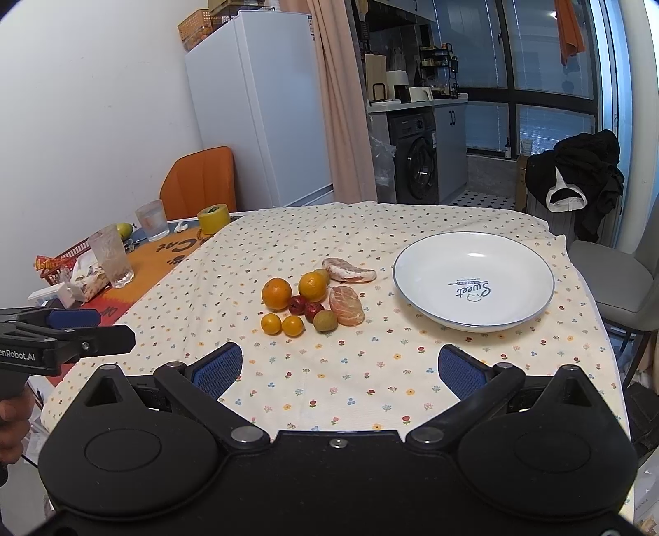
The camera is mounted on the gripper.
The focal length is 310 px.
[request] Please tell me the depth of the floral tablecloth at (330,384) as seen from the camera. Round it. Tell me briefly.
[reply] The camera is 0.29 m from the floral tablecloth at (330,384).
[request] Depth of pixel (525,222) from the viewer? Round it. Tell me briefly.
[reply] The camera is 0.51 m from pixel (525,222).
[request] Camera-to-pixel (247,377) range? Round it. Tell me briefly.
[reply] Its depth is about 0.31 m.
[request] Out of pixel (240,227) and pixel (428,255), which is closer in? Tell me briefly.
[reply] That's pixel (428,255).
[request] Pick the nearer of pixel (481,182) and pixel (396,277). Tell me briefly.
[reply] Going with pixel (396,277).
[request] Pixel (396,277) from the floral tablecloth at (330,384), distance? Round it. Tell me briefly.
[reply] Straight line: 0.15 m.
